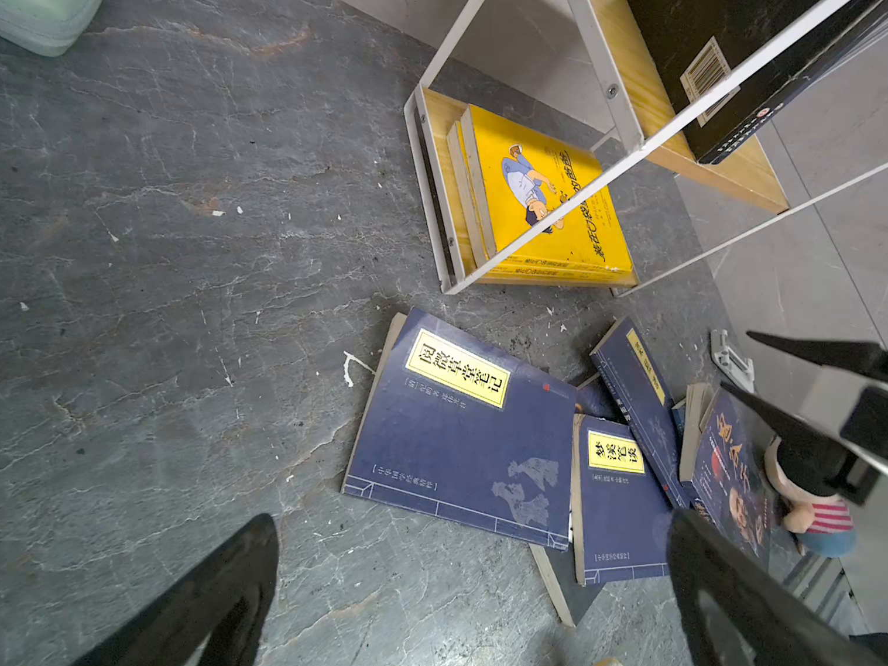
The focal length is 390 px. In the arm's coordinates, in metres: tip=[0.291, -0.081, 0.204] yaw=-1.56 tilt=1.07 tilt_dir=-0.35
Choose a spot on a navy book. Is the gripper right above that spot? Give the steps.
Navy book: pixel (465, 431)
Where the gripper would land: (295, 546)
Error right in the image ≈ 0.108 m
Error up in the image ≈ 0.074 m
Image right, in the arm's axes = (cos(yaw), sin(yaw)) = (cos(-1.56), sin(-1.56)) = (0.011, -1.000)
Image up, in the arm's axes = (-sin(yaw), cos(yaw)) = (1.000, 0.011)
Move = error right × image right + error up × image up = 0.108 × (0.011, -1.000) + 0.074 × (1.000, 0.011) = (0.075, -0.107) m
Target = tip + move = (0.291, -0.081) + (0.075, -0.107) = (0.366, -0.188) m
Distance to move = √(0.075² + (-0.107)²) = 0.131 m
Lined up (within 0.02 m)? 0.131 ≥ 0.02, so no
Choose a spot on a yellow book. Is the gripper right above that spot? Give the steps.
Yellow book: pixel (528, 170)
Where the gripper would land: (295, 546)
Error right in the image ≈ 0.147 m
Error up in the image ≈ 0.314 m
Image right, in the arm's axes = (cos(yaw), sin(yaw)) = (cos(-1.56), sin(-1.56)) = (0.011, -1.000)
Image up, in the arm's axes = (-sin(yaw), cos(yaw)) = (1.000, 0.011)
Move = error right × image right + error up × image up = 0.147 × (0.011, -1.000) + 0.314 × (1.000, 0.011) = (0.316, -0.144) m
Target = tip + move = (0.291, -0.081) + (0.316, -0.144) = (0.607, -0.225) m
Distance to move = √(0.316² + (-0.144)²) = 0.347 m
Lined up (within 0.02 m)? 0.347 ≥ 0.02, so no
